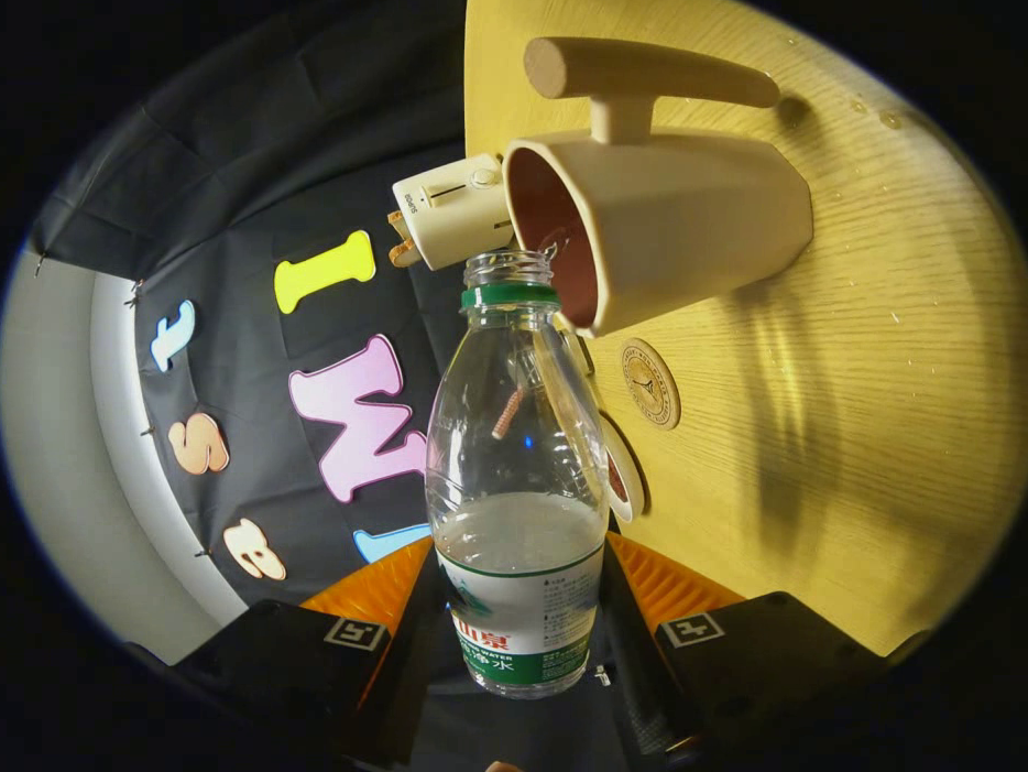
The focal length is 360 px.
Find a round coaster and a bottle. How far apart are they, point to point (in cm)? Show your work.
Round coaster: pixel (646, 371), depth ≈ 33.1 cm
Bottle: pixel (514, 487), depth ≈ 9.8 cm
Gap in the image plane ≈ 12.6 cm
Depth gap = 33.1 - 9.8 = 23.3 cm
Total distance = √(gap in the image plane² + depth gap²) = √(12.6² + 23.3²) = 26.5 cm
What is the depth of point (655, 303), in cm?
11.0
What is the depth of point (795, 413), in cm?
16.9
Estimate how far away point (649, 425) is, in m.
0.390
